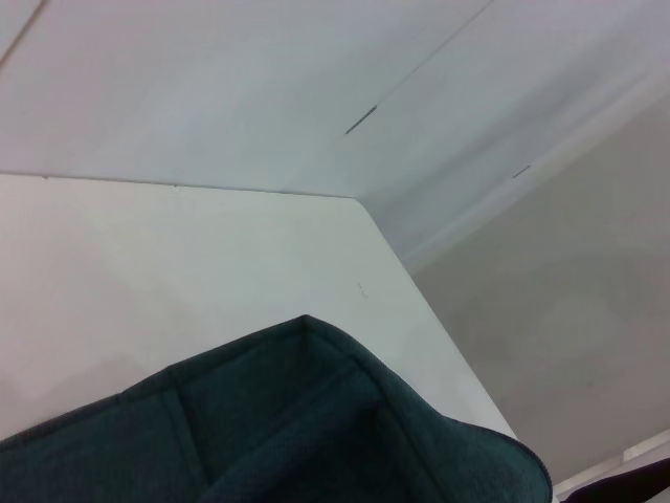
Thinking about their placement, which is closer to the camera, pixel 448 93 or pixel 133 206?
pixel 133 206

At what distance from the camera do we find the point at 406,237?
1.26 m

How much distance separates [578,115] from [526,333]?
0.64 metres

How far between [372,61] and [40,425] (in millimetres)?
387

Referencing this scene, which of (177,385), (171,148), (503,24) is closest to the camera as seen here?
(177,385)

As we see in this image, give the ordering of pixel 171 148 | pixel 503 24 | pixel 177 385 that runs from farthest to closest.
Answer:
pixel 503 24
pixel 171 148
pixel 177 385

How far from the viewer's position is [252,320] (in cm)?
54.9

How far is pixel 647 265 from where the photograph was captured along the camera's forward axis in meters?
1.47

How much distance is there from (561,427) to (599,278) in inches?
14.96

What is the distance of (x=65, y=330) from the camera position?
39.7 centimetres

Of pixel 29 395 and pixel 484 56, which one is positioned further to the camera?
pixel 484 56

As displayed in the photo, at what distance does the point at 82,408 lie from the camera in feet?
1.21

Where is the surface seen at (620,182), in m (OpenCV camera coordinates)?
(0.661, -0.163, 1.459)

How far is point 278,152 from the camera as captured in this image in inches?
24.71

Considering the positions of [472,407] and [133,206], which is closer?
[133,206]

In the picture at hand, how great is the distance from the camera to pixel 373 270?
31.29 inches

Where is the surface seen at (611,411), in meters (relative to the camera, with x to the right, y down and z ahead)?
(0.672, 0.372, 1.527)

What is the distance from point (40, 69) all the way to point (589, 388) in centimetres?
147.7

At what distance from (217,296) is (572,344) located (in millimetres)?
1231

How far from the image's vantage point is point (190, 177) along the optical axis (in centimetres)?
57.9

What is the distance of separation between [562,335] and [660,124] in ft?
1.73

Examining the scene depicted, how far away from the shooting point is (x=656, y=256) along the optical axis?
4.774ft

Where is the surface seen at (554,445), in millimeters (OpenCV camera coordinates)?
(558, 473, 1591)
